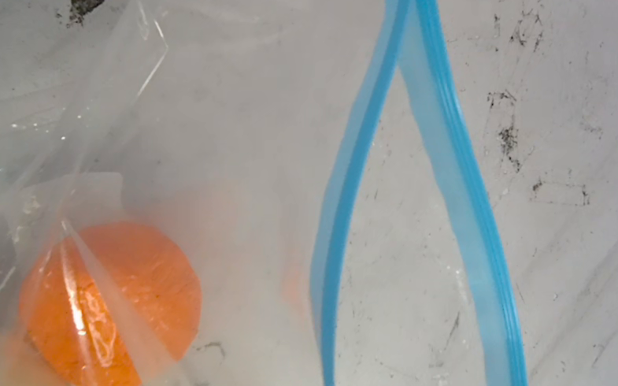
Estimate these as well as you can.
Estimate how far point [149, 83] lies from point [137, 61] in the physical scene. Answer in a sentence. That's roughly 10 mm.
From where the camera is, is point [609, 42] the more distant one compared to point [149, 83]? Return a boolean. true
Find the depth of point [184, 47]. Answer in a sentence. Point [184, 47] sits about 250 mm away.
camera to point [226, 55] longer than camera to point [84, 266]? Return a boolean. true
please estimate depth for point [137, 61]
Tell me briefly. 243 mm or so.
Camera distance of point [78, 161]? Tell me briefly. 236 mm or so.
